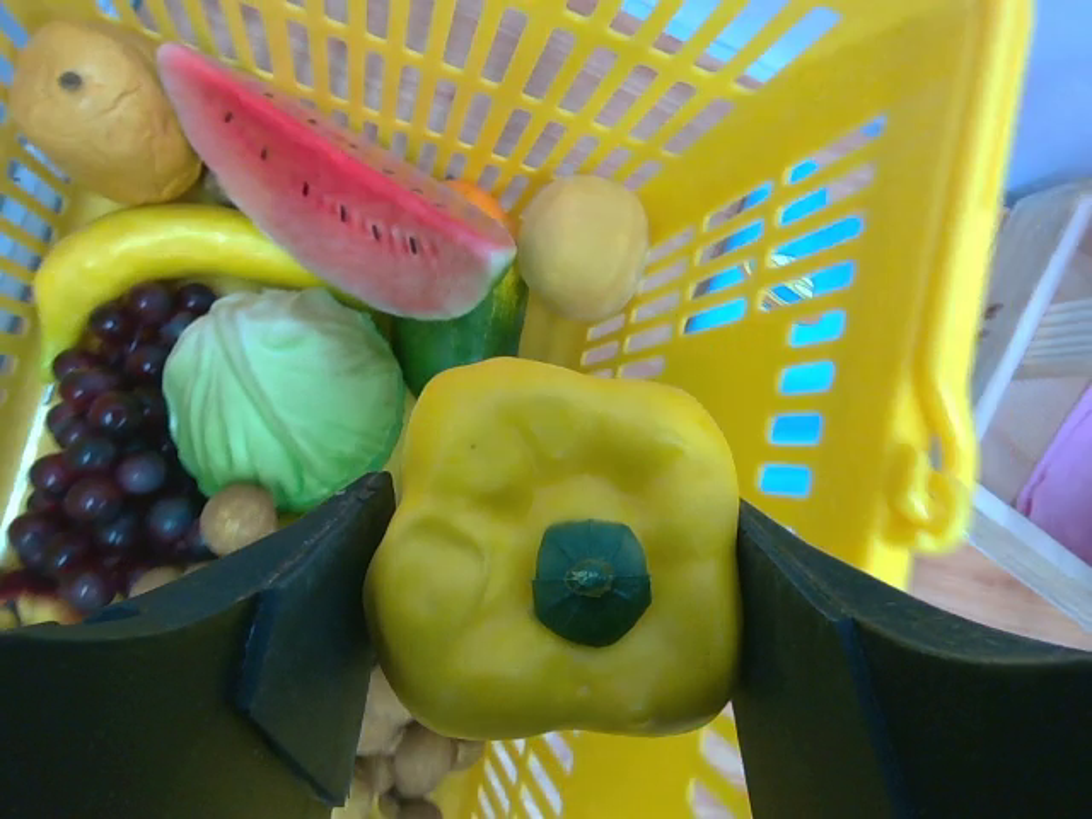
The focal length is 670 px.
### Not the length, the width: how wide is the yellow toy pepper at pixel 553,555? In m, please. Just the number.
0.061

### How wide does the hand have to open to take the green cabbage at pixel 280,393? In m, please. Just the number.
0.096

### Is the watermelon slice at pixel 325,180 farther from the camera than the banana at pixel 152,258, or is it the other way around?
banana

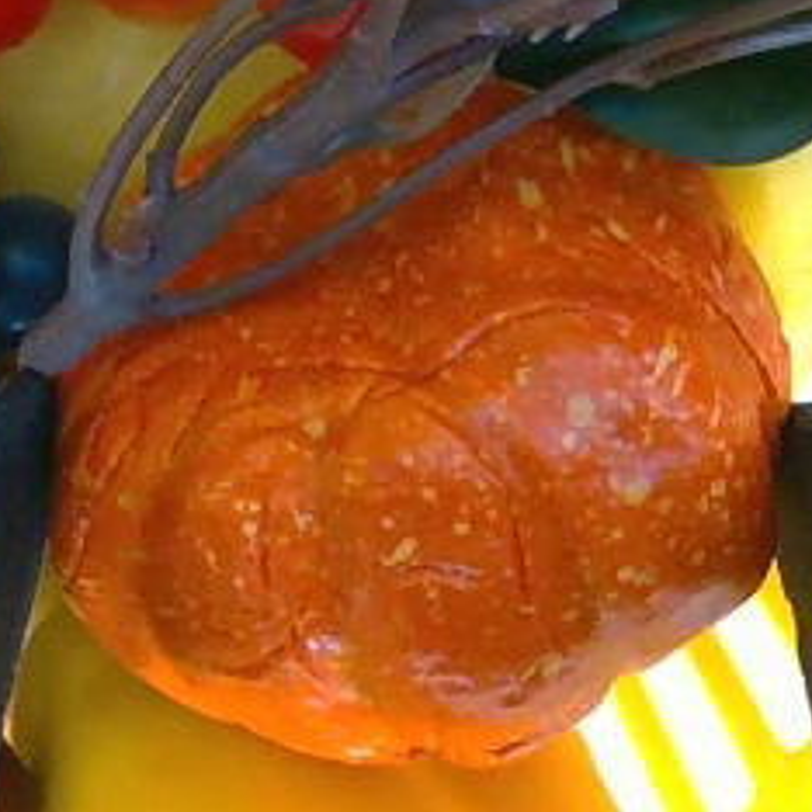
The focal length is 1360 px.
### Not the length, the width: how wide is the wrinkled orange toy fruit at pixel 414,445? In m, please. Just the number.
0.049

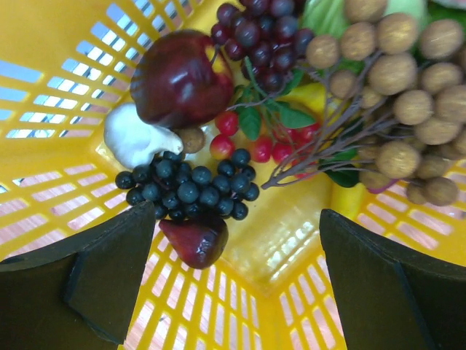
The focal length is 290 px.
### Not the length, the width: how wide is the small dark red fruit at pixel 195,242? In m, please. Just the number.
0.050

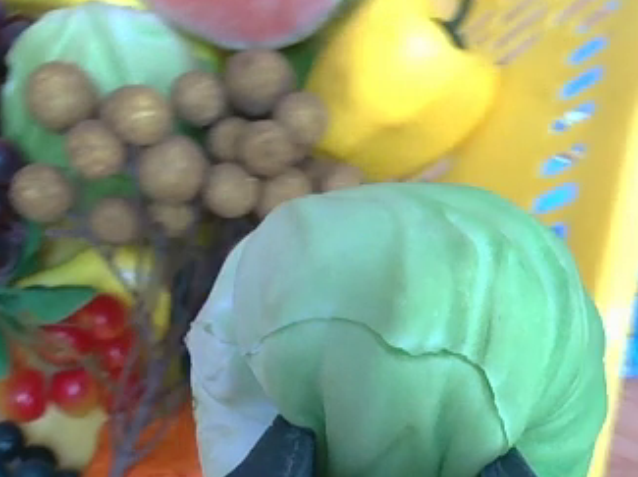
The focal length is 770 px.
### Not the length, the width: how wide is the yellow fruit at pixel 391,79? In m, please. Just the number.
0.074

